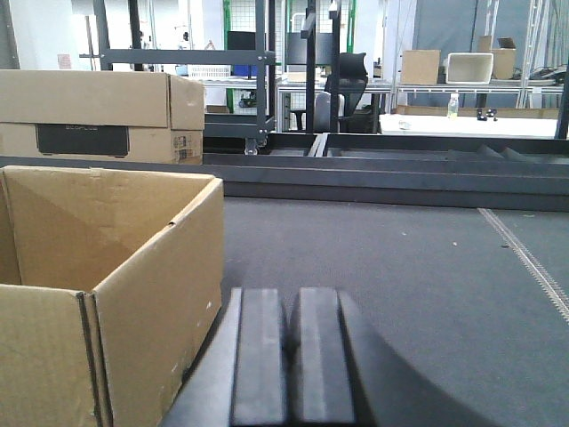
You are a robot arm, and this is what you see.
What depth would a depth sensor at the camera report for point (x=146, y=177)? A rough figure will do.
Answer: about 59 cm
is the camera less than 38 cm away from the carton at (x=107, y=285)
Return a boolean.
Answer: true
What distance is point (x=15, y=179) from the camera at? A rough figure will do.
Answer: about 61 cm
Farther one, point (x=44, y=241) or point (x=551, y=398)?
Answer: point (x=44, y=241)
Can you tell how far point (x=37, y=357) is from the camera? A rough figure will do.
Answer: about 30 cm
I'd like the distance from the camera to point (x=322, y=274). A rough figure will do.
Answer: about 73 cm
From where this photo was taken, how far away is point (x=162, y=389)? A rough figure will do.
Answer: about 43 cm
